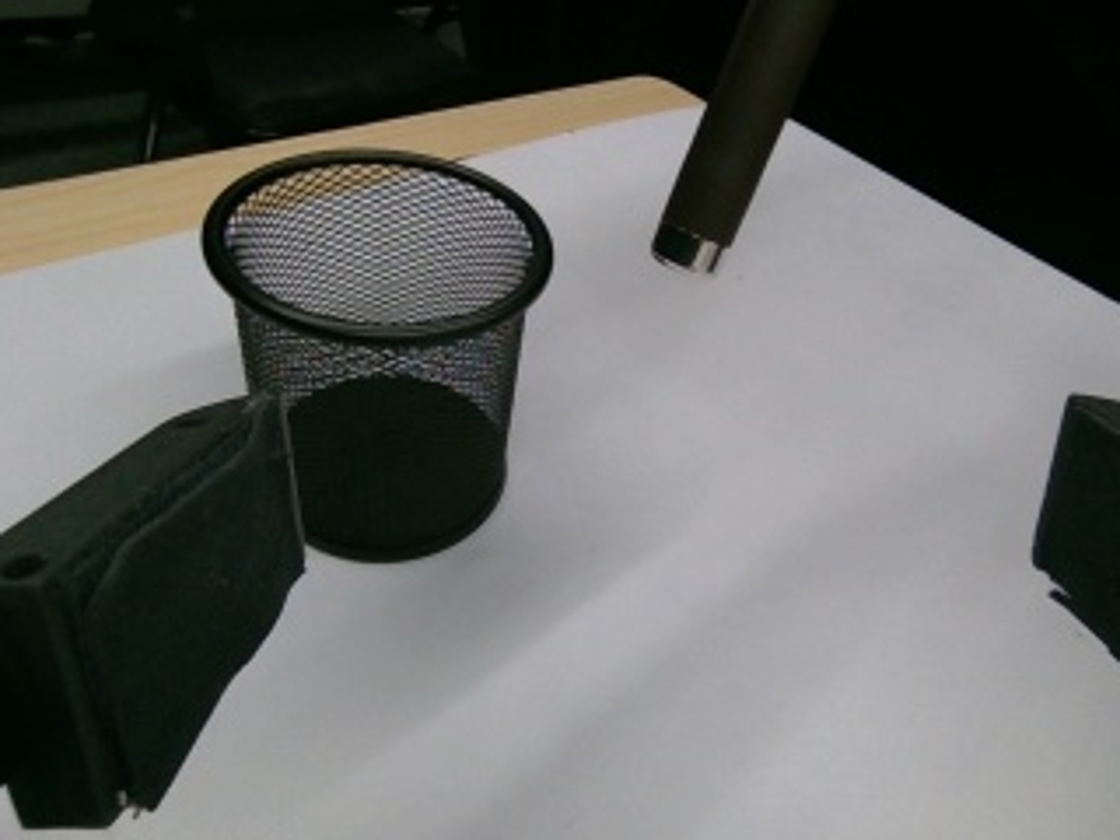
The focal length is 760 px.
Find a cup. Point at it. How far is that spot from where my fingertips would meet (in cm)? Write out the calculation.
Where the fingertips would meet: at (687, 434), depth ≈ 11.2 cm
Cup: at (376, 250), depth ≈ 24.0 cm
Ahead = object depth - fingertip depth = 24.0 - 11.2 = 12.8 cm
Right of the fingertips ≈ -8.7 cm
Down from the fingertips ≈ -5.6 cm
Distance = √(ahead² + right² + down²) = √(12.8² + (-8.7)² + (-5.6)²) = 16.5 cm
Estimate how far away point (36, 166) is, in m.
1.357
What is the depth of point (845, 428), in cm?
33.9
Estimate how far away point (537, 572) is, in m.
0.255
